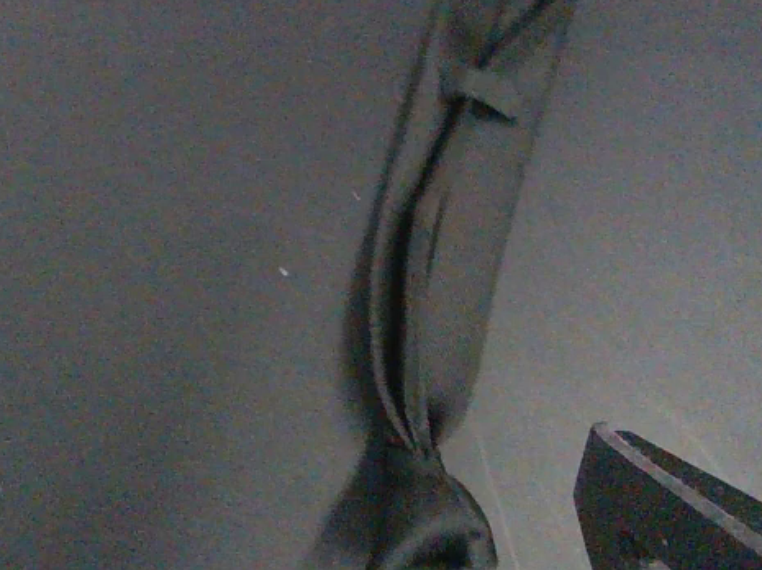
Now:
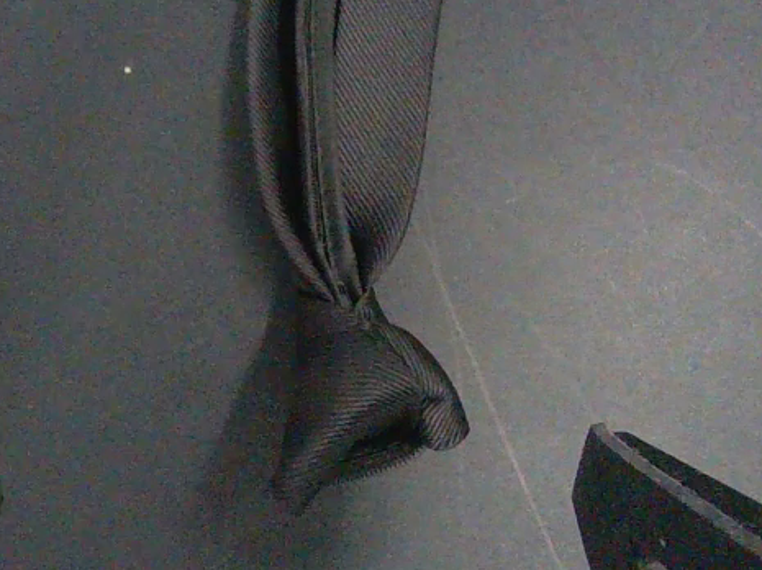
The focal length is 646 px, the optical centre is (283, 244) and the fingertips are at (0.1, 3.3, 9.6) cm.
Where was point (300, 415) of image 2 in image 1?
[389, 525]
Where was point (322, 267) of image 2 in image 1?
[408, 428]
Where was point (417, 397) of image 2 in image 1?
[465, 529]
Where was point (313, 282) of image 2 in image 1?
[402, 437]
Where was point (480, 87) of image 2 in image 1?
[521, 327]
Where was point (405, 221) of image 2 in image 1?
[463, 411]
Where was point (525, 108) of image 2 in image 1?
[551, 345]
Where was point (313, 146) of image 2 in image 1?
[412, 347]
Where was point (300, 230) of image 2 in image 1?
[396, 401]
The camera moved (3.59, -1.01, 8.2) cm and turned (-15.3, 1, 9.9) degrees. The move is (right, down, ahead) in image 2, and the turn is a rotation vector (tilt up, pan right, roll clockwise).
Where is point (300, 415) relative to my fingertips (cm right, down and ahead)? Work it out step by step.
Match in image 1: (389, 525)
Lens distortion: small
With the camera's turn undone = (389, 525) rotated by (15.3, -1, -9.9) degrees = (400, 318)
Disparity in x = 400 - 300 = 100 px
Pixels from centre = 400 - 283 = 117 px
Depth = (focal length · move right - pixels from centre · move ahead) / disparity = (646 · 3.59 - 117 · 8.2) / 100 = (2319.14 - 959.4) / 100 = 1359.74 / 100 = 13.6 cm
Right of the camera = (x - centre x) · depth / focal length = (300 - 283) · 13.6 / 646 = 0.4 cm
Down from the camera = (y - centre y) · depth / focal length = (415 - 244) · 13.6 / 646 = 3.6 cm
Offset = (right, down, depth) - fingertips = (0.4, 3.6, 13.6) - (0.1, 3.3, 9.6) = (0.3, 0.3, 4.0) cm
If I closed now, would that point be between the fingertips? no
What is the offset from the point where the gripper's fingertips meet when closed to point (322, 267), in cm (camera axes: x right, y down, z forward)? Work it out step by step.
Match in image 1: (408, 428)
Lens distortion: small
With the camera's turn undone = (408, 428) rotated by (15.3, -1, -9.9) degrees = (406, 229)
Disparity in x = 406 - 322 = 84 px
Pixels from centre = 406 - 283 = 123 px
Depth = (focal length · move right - pixels from centre · move ahead) / disparity = (646 · 3.59 - 123 · 8.2) / 84 = (2319.14 - 1008.6) / 84 = 1310.54 / 84 = 15.6 cm
Right of the camera = (x - centre x) · depth / focal length = (322 - 283) · 15.6 / 646 = 0.9 cm
Down from the camera = (y - centre y) · depth / focal length = (267 - 244) · 15.6 / 646 = 0.6 cm
Offset = (right, down, depth) - fingertips = (0.9, 0.6, 15.6) - (0.1, 3.3, 9.6) = (0.8, -2.7, 6.0) cm
If I closed now, would that point be between the fingertips? no
